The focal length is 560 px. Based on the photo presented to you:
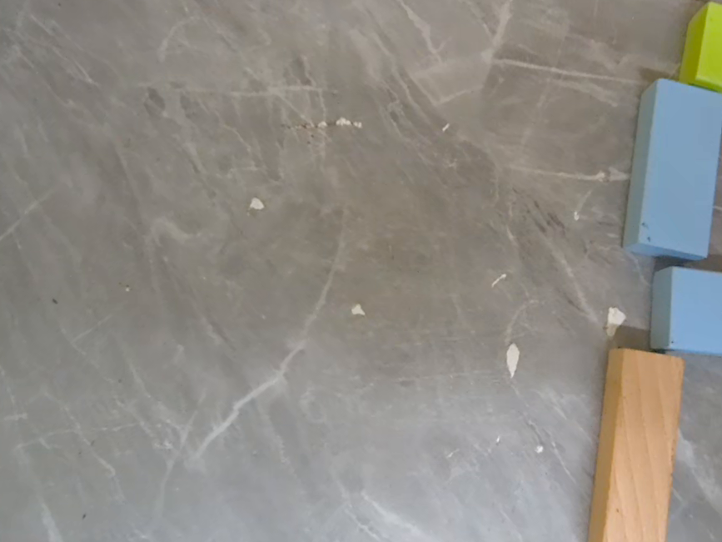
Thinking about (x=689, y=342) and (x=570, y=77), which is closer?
(x=689, y=342)

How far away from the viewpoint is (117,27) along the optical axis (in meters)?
0.222

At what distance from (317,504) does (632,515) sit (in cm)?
11.3

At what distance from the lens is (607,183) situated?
0.698 ft

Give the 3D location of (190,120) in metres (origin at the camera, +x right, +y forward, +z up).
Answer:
(-0.057, 0.217, 0.048)

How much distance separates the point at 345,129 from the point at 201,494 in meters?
0.132

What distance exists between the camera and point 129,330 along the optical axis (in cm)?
20.8

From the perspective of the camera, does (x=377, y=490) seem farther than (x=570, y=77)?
No

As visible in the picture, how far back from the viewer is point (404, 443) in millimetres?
200

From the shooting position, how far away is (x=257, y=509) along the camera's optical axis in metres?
0.198

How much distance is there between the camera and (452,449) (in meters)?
0.200

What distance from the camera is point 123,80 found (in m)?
0.220

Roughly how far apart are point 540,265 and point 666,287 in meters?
0.048

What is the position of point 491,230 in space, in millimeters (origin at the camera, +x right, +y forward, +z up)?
(51, 211, 14)

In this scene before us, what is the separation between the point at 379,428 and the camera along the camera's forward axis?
0.660ft

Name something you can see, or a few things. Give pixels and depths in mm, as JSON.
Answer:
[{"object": "marbled tabletop", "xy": [90, 276], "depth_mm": 210}]

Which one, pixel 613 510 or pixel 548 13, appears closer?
pixel 613 510

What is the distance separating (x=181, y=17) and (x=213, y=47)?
1.4cm
